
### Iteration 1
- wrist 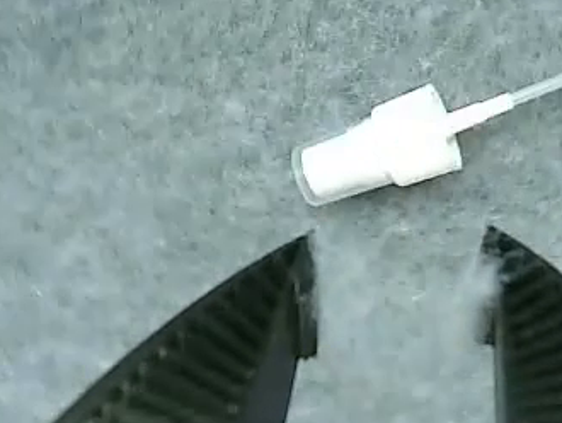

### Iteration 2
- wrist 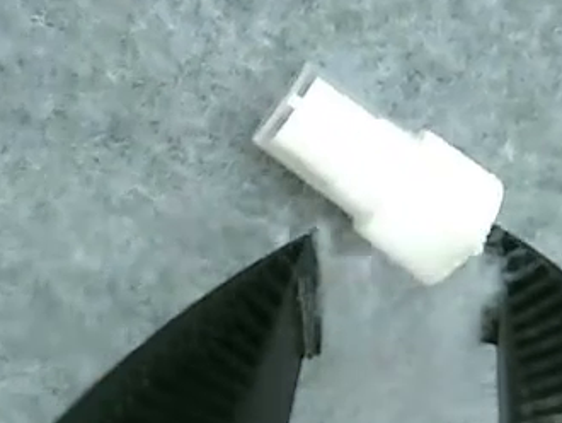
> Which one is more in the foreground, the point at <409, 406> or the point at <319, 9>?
The point at <319, 9> is nearer.
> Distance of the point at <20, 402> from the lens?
About 18.4 cm.
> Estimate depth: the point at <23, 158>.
The depth is 15.4 cm.
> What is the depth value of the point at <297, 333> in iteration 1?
That's 12.6 cm.
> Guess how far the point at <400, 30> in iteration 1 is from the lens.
It's 19.5 cm away.
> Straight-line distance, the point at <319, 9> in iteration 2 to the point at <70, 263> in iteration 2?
Around 7.5 cm.
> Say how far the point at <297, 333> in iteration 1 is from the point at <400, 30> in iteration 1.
They're about 9.9 cm apart.
